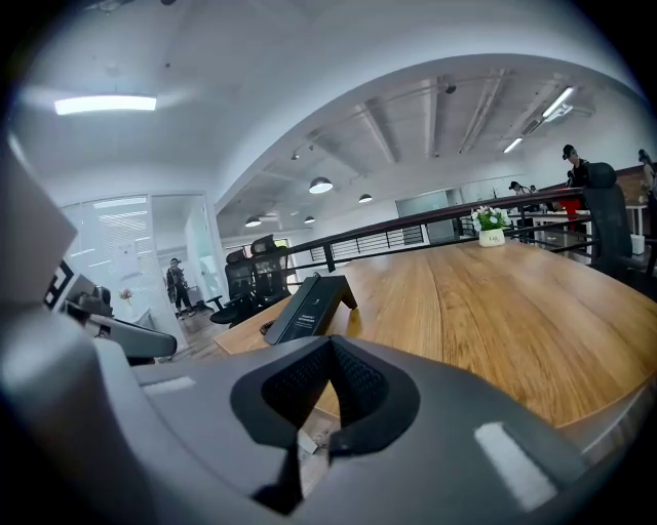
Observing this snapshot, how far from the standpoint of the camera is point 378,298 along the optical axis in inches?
16.53

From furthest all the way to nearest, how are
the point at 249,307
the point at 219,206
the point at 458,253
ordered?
the point at 219,206 → the point at 249,307 → the point at 458,253

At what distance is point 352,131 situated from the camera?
10.396ft

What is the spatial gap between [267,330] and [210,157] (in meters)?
3.343

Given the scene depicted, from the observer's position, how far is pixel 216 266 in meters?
2.531

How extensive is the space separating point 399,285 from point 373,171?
637.9 centimetres

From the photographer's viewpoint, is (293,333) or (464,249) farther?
(464,249)

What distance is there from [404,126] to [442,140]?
149.9 cm

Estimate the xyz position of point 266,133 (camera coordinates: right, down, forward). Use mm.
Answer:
(-779, -1575, 1513)

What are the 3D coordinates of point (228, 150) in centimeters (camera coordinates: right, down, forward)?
(-172.5, -189.8, 202.7)

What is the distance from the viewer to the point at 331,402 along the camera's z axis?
0.162 m

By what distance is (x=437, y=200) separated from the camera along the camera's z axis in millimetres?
5058

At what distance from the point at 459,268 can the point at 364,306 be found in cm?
37.0

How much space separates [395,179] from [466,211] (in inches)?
221.21

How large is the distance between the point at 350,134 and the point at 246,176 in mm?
2960

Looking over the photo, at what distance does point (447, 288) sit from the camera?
348 mm

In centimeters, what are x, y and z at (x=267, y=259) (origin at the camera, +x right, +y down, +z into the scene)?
(-64.3, -1.3, 153.7)

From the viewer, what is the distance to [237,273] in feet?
6.781

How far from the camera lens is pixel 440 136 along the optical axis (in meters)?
3.185

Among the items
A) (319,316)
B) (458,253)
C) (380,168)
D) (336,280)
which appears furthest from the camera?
(380,168)

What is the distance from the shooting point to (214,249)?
2.516m

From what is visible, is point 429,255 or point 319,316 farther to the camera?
point 429,255
